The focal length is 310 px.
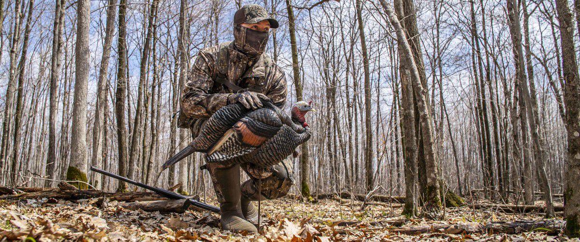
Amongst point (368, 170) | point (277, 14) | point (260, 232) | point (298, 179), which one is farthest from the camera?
point (298, 179)

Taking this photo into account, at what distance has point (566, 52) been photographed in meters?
2.41

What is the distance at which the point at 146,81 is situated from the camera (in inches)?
472

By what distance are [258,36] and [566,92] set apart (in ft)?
8.16

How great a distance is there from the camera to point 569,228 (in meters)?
2.29

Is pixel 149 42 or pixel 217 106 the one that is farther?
pixel 149 42

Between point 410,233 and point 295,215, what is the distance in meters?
1.92

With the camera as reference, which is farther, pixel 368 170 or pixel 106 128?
pixel 106 128

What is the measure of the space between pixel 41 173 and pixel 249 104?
22.0 m

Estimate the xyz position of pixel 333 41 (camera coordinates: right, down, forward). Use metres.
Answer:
(1.78, -3.25, 12.95)

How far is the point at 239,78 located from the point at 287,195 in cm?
777

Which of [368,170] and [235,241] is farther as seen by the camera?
[368,170]

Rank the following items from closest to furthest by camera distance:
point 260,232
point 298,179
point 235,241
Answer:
1. point 235,241
2. point 260,232
3. point 298,179

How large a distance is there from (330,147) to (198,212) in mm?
13139

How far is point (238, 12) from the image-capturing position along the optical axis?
2895mm

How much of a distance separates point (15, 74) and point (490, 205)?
14.7 meters

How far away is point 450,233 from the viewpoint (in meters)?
2.60

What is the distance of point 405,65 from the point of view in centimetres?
379

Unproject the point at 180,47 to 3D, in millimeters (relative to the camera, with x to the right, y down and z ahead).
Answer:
(-3958, -2636, 11336)

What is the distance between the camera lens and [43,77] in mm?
16891

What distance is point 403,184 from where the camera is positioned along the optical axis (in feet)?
50.1

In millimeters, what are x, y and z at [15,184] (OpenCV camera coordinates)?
(-9335, 2147, 10719)

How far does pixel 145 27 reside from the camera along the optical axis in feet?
41.9
